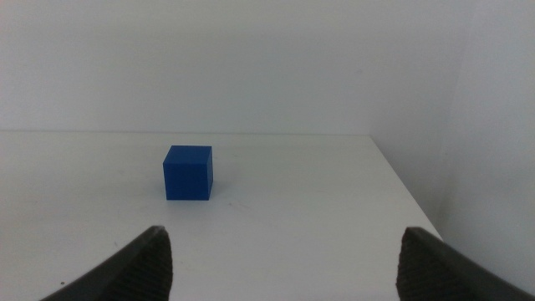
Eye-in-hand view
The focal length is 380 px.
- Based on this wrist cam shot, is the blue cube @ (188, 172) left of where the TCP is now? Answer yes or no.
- Yes.
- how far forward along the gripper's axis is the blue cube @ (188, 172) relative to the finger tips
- Roughly 12.2 in.
